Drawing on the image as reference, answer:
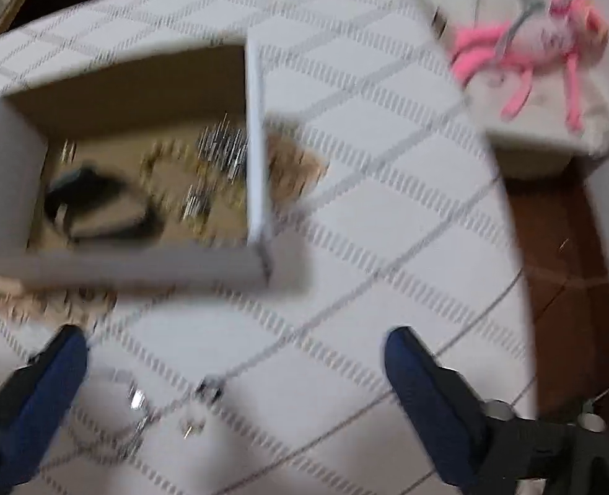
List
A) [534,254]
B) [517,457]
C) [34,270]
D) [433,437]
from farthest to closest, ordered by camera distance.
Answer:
1. [534,254]
2. [34,270]
3. [433,437]
4. [517,457]

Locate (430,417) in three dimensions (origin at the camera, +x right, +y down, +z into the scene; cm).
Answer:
(3.3, 4.2, 8.5)

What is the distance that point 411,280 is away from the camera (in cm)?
21.6

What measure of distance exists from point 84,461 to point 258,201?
188 mm

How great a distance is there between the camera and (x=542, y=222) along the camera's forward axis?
69.6 cm

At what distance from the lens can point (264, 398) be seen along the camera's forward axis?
195mm

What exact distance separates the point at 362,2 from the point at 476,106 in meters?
0.337

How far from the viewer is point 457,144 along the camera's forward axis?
0.244m

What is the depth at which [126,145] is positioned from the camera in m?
0.241

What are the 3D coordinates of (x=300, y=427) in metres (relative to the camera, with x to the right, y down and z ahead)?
(0.001, 0.097, 0.190)

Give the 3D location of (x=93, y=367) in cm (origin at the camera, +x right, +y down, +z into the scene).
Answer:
(-12.3, 7.5, 19.6)

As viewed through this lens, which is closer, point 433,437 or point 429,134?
point 433,437

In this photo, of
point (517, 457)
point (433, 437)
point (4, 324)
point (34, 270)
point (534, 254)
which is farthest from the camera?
point (534, 254)

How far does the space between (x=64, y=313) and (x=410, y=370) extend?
21.0 cm

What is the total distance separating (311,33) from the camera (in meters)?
0.278

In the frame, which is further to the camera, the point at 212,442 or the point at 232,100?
the point at 232,100

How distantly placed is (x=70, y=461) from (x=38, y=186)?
0.644ft

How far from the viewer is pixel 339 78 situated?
0.262 metres

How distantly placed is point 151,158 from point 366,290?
0.161m

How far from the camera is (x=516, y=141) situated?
0.540m

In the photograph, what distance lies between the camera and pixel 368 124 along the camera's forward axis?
0.816ft

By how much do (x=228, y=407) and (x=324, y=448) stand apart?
0.057 m
